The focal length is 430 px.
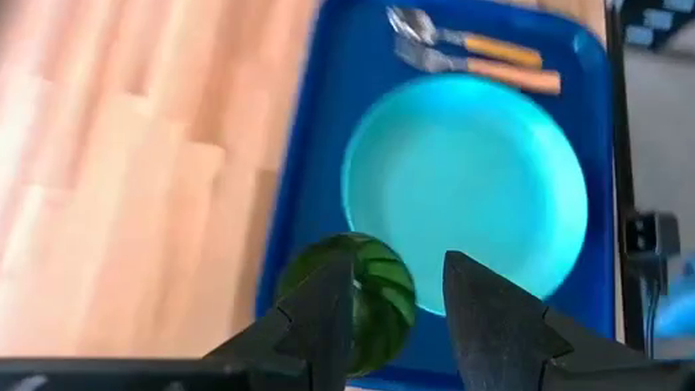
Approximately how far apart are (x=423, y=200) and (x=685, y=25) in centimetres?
62.9

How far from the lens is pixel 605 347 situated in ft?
0.197

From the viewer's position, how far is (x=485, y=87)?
18.34 inches

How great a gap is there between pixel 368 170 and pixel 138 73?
275 mm

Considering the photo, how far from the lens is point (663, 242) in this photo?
42.1 centimetres

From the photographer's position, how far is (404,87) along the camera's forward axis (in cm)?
45.6

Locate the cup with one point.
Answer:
(372,297)

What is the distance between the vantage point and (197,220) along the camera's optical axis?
44.2 cm

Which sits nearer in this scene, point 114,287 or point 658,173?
point 114,287

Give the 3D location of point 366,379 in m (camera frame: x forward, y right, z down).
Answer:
(0.395, 0.017, 0.170)

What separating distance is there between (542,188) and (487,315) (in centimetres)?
43.5

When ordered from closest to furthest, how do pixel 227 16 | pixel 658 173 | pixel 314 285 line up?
1. pixel 314 285
2. pixel 227 16
3. pixel 658 173

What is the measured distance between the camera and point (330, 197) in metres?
0.458

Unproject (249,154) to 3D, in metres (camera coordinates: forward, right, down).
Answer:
(0.465, -0.105, -0.043)

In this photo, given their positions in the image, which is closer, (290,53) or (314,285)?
(314,285)

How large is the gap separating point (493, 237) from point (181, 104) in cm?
36.7

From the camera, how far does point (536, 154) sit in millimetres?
471

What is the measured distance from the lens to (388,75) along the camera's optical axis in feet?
1.649
